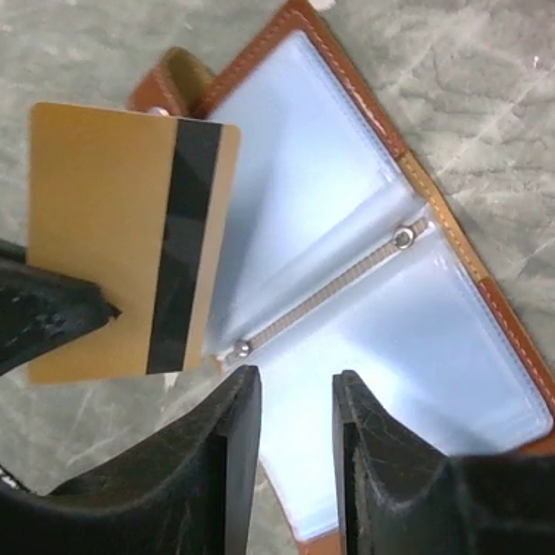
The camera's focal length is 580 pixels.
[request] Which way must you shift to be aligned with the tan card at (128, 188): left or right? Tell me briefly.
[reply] Left!
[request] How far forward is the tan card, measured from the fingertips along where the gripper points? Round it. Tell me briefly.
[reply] About 4 centimetres, forward only.
